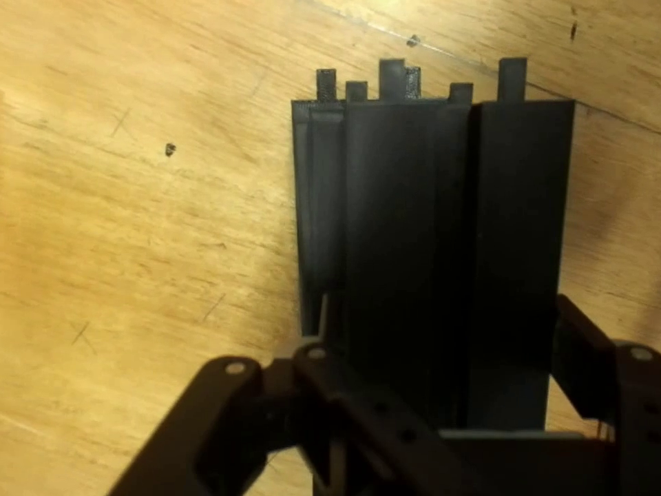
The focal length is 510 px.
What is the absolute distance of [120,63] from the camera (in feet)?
0.705

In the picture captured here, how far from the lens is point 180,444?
0.300 feet

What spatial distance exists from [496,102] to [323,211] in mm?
59

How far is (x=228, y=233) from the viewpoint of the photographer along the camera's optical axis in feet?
0.754

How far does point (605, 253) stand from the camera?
0.729 feet

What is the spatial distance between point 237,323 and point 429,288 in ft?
0.399

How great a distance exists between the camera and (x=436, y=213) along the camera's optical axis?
147mm

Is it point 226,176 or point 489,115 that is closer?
point 489,115

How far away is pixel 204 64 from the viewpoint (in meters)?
0.213

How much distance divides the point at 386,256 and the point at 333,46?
109 mm

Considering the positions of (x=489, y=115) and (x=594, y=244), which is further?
(x=594, y=244)

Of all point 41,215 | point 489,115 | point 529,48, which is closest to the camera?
point 489,115

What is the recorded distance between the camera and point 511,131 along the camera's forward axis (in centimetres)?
13.5

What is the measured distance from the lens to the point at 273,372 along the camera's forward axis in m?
0.123

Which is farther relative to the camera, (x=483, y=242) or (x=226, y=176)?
(x=226, y=176)

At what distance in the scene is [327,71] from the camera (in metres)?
0.209

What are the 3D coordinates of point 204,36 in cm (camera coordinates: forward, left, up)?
(21.1, 5.2, 8.7)

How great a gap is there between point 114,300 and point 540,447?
20.4 centimetres

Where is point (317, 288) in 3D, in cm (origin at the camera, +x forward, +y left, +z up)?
(16.4, 0.4, -1.3)

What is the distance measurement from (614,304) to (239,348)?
17.6cm

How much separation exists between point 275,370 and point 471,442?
0.166 feet

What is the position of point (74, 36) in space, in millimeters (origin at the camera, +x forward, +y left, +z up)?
(214, 105, 87)

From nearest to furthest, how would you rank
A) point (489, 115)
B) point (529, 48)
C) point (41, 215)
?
1. point (489, 115)
2. point (529, 48)
3. point (41, 215)
